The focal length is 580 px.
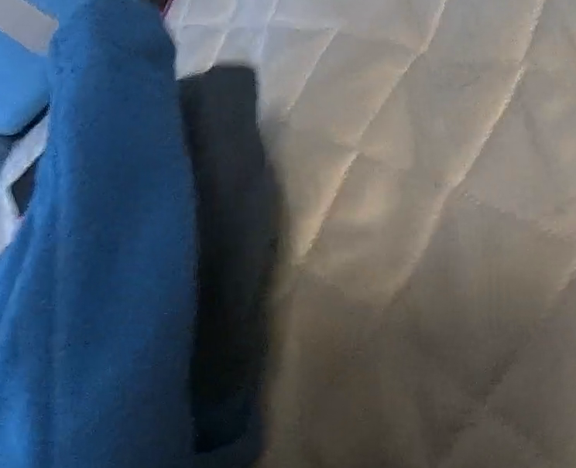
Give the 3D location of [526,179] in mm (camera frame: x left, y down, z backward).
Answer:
(-66, -18, -150)

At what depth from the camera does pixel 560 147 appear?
5.71 inches

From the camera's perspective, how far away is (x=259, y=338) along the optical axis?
198 millimetres

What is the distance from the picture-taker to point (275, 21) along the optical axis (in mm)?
261

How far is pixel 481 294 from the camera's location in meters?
0.147

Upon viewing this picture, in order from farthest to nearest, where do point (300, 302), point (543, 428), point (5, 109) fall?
point (5, 109) → point (300, 302) → point (543, 428)

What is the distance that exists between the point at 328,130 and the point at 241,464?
0.123 meters

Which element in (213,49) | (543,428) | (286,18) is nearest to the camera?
(543,428)

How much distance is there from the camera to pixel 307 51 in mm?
239

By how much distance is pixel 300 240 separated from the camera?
0.665 ft

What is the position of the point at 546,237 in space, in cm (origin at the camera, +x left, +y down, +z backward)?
(-6.7, -0.2, -13.9)

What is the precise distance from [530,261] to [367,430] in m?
0.065

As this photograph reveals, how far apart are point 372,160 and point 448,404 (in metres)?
0.087

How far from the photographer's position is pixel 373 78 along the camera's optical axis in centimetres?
20.7

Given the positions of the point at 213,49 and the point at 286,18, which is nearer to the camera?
the point at 286,18

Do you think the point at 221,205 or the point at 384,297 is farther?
the point at 221,205

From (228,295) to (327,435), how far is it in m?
0.056

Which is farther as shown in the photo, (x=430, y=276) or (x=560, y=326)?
(x=430, y=276)

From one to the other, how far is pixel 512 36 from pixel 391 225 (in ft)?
0.249

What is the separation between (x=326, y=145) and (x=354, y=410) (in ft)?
0.319

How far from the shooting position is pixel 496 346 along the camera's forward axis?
0.451ft

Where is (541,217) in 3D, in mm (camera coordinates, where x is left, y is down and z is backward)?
(-67, -7, -142)

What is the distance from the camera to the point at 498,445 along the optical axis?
12.6 centimetres
